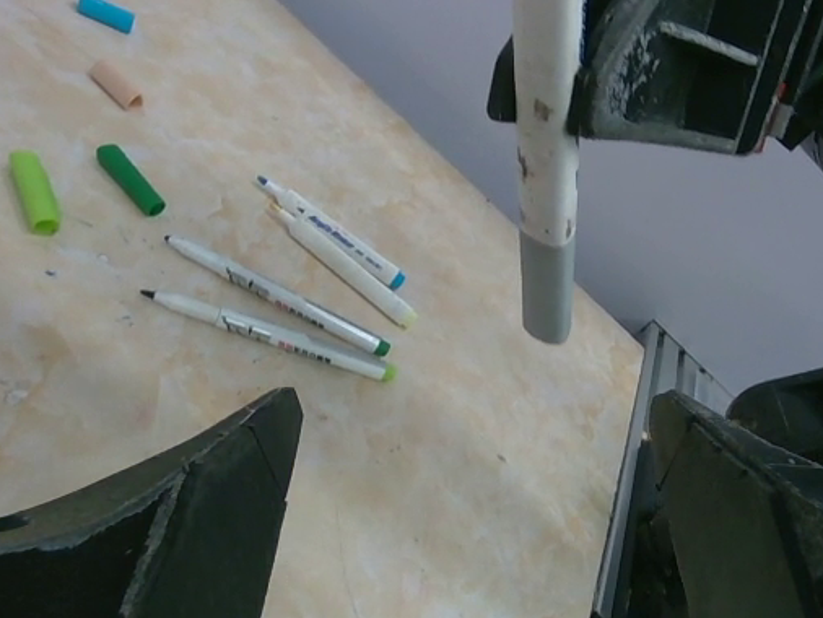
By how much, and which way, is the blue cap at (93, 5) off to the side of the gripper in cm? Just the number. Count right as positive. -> -24.2
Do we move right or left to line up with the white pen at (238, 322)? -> left
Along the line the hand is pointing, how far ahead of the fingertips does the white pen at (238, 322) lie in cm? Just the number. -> 11.6
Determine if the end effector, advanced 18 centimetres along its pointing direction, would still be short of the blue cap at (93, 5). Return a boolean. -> true
